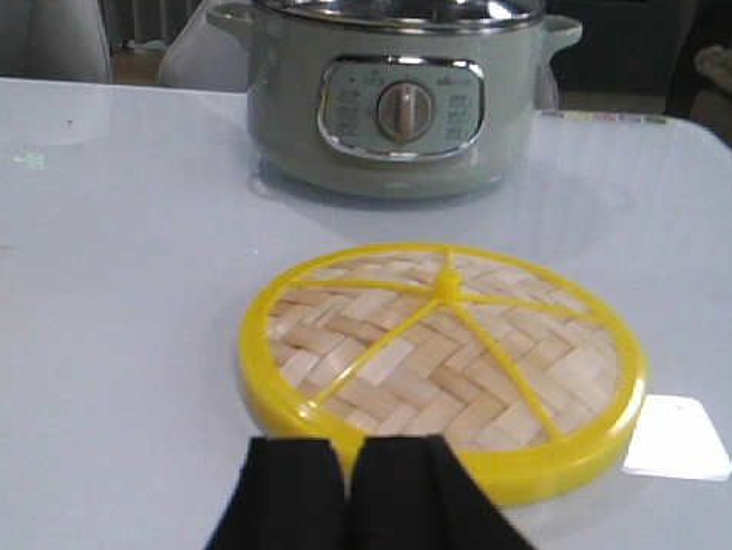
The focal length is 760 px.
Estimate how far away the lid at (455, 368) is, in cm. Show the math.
Physical size ≈ 20.7 cm
Edges: (244, 319), (636, 411)
Size in pixels = √((636 - 244)² + (411 - 319)²) = 403 px
Distance from the camera = focal length × physical size / size in pixels = 760 × 20.7 / 403 = 39.0 cm
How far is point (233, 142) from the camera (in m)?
0.721
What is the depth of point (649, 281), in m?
0.529
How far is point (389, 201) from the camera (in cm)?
62.2
